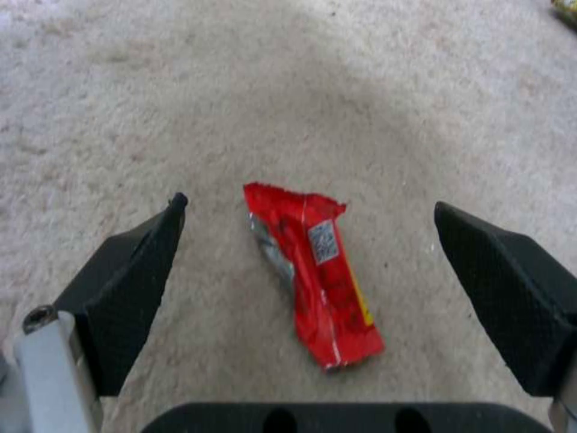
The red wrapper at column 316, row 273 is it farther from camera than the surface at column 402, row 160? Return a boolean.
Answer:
False
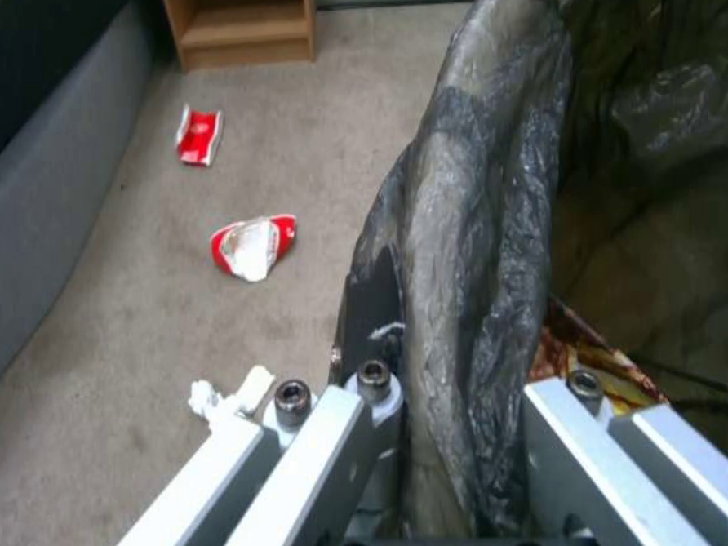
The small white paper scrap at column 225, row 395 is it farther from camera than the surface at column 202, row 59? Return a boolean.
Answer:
False
